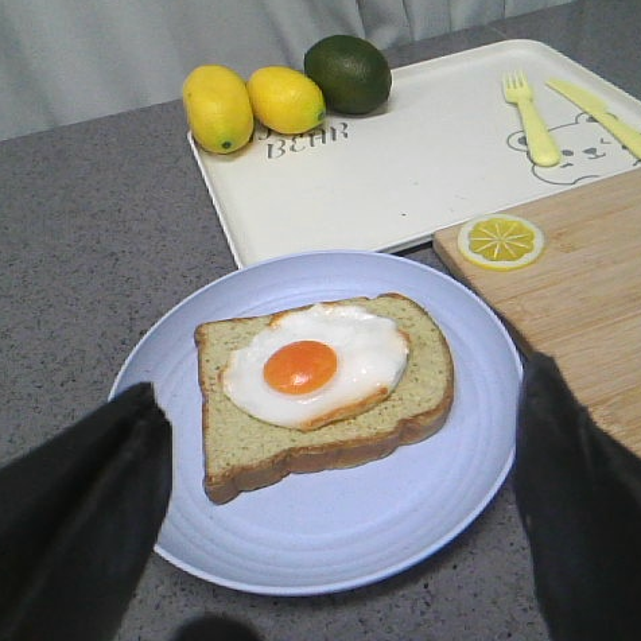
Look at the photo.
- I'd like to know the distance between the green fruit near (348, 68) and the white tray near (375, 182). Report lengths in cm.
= 12.3
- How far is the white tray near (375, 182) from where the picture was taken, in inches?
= 21.6
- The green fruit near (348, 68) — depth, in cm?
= 59.7
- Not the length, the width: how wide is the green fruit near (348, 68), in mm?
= 62
